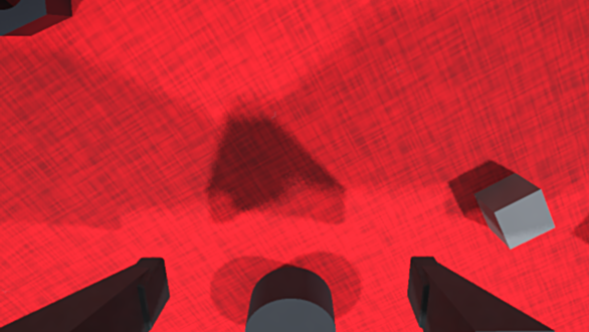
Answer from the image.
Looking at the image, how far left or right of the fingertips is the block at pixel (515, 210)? 9.6 cm right
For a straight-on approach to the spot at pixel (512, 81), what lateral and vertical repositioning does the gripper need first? 9.5 cm right; 7.0 cm up
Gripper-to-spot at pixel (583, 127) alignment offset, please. 13.2 cm right; 5.0 cm up
